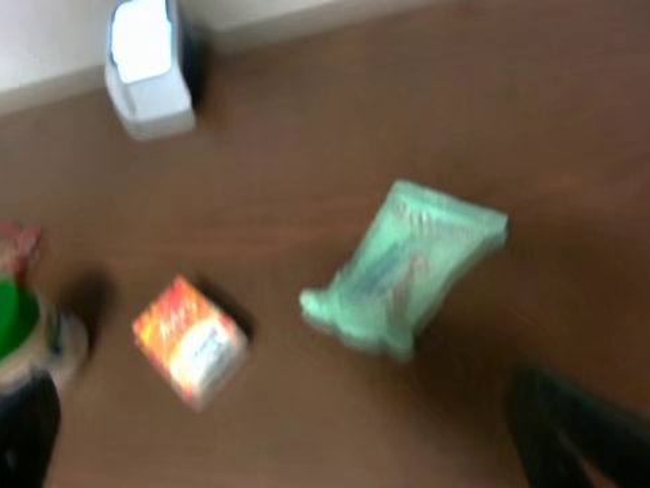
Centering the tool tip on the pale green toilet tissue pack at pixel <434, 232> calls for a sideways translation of 11 cm right.
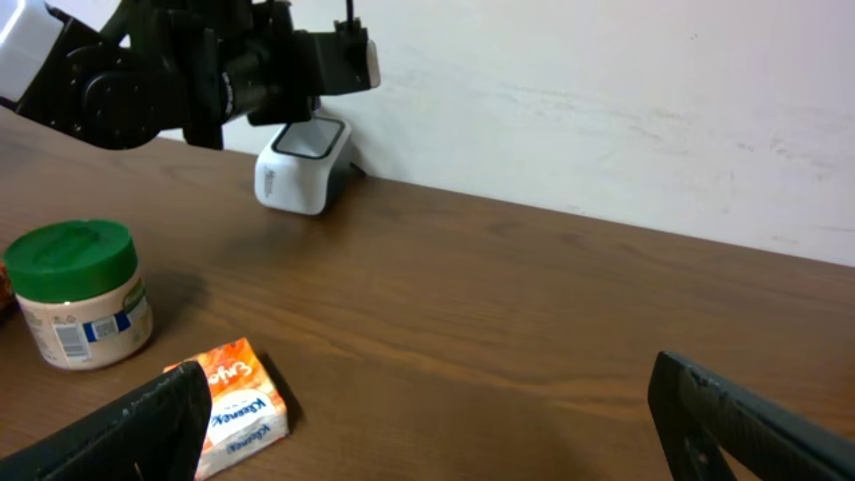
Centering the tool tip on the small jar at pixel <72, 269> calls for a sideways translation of 20 cm left.
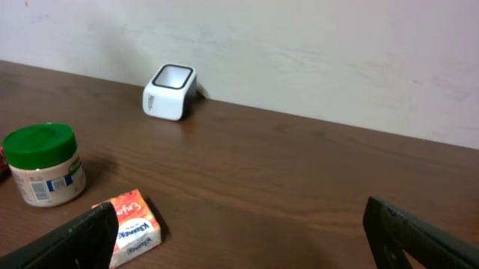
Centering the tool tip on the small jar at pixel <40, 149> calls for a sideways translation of 21 cm left.
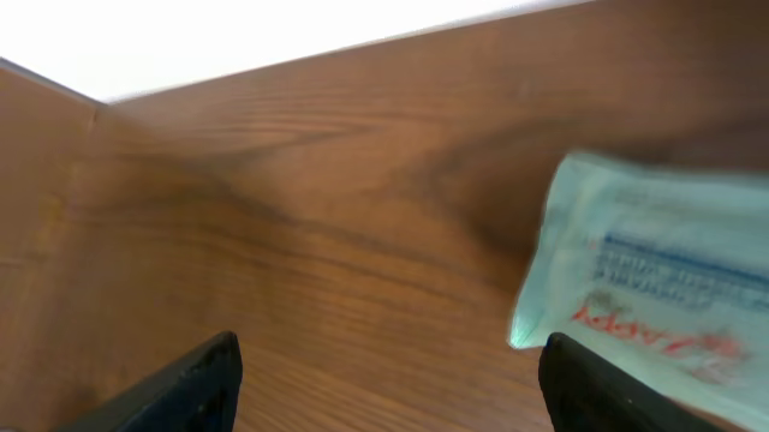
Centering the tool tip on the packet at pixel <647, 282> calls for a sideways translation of 10 cm right.
